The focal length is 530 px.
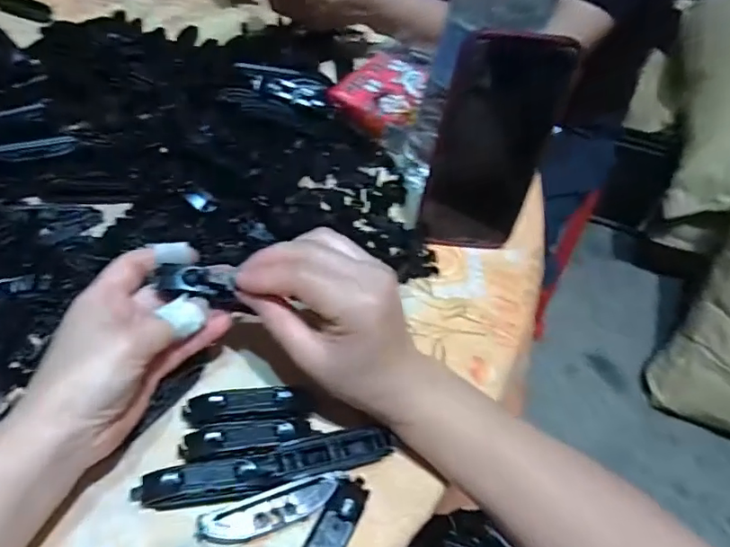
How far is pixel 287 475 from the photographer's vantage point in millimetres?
284

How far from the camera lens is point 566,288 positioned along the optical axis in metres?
1.41

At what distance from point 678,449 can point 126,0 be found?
55.29 inches

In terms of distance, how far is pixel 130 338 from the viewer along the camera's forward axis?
0.25 metres

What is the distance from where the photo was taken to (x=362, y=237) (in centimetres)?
41.4

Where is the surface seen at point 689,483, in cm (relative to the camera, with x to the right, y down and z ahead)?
(70.1, 46.1, 128.3)

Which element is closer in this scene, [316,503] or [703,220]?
[316,503]

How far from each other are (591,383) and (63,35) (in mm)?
1302

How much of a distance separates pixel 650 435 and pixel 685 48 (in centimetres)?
117.1

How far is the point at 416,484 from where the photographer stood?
0.31m

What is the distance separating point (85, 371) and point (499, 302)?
0.939ft

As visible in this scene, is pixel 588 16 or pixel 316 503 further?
pixel 588 16

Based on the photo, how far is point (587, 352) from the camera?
4.514 feet

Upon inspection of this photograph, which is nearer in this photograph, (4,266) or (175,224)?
(4,266)

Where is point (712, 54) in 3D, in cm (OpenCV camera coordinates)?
(92.6, -59.7, 156.0)

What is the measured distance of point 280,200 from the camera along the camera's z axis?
40.5 centimetres

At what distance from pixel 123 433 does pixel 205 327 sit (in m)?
0.07

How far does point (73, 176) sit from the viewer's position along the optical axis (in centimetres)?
39.8

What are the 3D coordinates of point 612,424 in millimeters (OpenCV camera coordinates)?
(563, 350, 1328)

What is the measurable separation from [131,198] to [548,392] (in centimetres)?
117.2

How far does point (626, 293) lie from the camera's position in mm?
1485

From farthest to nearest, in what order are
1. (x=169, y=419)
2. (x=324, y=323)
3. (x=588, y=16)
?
(x=588, y=16) → (x=169, y=419) → (x=324, y=323)

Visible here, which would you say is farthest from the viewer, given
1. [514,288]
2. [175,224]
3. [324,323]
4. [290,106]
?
[290,106]
